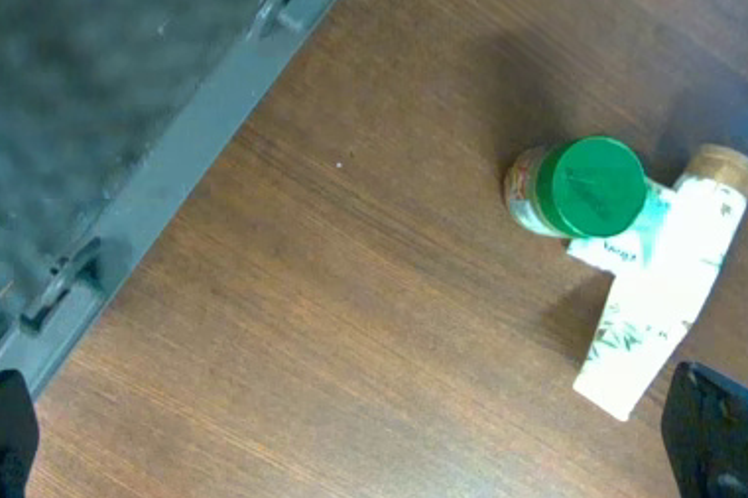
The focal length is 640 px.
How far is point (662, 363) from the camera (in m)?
0.46
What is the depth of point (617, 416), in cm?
47.5
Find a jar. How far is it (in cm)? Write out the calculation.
Location: (577, 186)
Opposite edges: (504, 186), (648, 186)
Apparent size = 648 - 504 = 144 px
True size: about 9.6 cm
Distance from the camera = focal length * true size / apparent size = 640 * 9.6 / 144 = 42.7 cm
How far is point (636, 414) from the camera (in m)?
0.49
